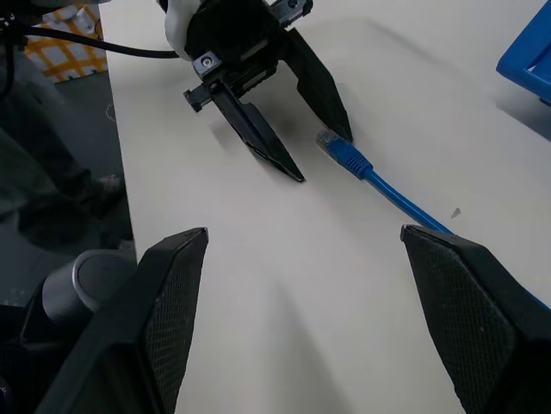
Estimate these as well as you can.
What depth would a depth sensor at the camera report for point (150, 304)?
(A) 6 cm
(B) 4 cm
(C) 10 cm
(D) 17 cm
(A) 6 cm

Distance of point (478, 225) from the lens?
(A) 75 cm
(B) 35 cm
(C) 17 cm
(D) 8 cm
(C) 17 cm

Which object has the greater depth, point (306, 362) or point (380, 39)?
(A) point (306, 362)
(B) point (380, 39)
(B) point (380, 39)

